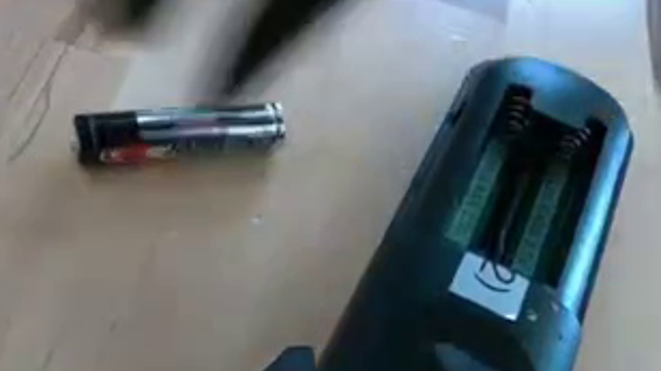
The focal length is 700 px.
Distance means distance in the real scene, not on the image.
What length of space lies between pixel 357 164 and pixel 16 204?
0.235 ft

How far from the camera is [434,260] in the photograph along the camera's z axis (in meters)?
0.120

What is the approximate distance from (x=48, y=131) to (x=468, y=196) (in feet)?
0.280

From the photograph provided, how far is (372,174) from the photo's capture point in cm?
15.6

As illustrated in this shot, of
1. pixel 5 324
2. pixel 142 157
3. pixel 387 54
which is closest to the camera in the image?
pixel 5 324

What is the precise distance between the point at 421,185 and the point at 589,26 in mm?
100

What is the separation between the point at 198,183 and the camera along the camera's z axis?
0.469 feet

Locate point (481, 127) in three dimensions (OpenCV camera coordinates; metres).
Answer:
(0.030, -0.011, 0.144)

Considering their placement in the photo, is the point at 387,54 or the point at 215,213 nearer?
the point at 215,213

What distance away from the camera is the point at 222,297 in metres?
0.129

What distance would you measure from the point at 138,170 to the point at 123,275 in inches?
0.96

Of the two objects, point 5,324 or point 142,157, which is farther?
point 142,157

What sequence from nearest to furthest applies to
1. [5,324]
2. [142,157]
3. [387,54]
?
[5,324] < [142,157] < [387,54]

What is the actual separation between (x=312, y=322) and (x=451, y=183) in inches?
1.46

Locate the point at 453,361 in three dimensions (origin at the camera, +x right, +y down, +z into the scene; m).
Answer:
(0.017, 0.024, 0.096)

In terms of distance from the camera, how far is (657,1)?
8.80 inches

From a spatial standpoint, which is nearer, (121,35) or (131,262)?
(131,262)

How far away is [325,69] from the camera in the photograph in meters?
0.171

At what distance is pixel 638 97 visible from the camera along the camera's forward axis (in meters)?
0.194

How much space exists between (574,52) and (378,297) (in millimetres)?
114

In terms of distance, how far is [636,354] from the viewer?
144 mm

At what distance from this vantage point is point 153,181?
5.54 inches

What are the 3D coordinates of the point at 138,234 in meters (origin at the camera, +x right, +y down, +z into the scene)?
(-0.037, 0.010, 0.133)
